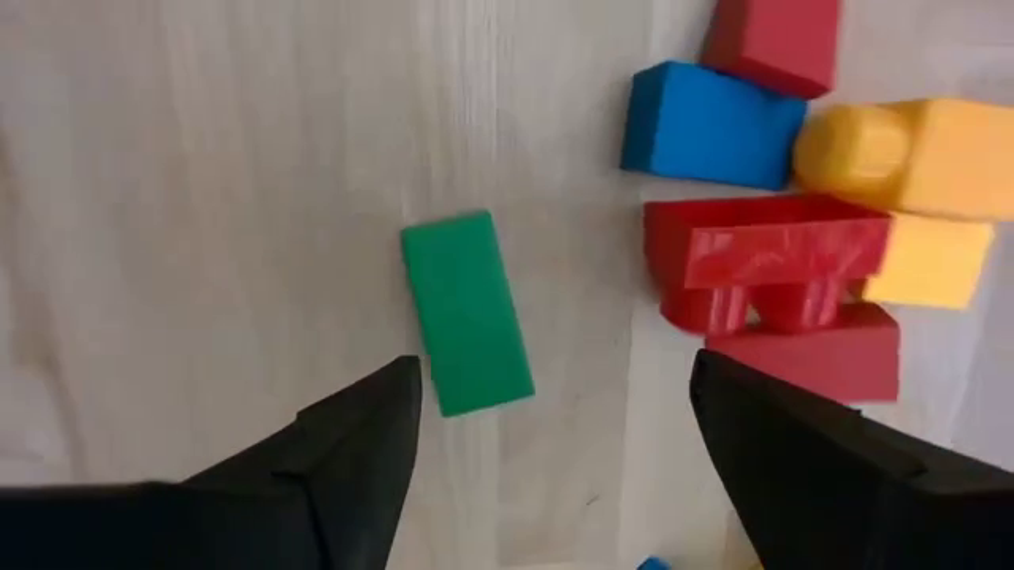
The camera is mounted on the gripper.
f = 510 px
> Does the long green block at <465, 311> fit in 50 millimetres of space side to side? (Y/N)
Y
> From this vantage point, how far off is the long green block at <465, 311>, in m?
0.152 metres
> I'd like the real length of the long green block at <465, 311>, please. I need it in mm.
59 millimetres
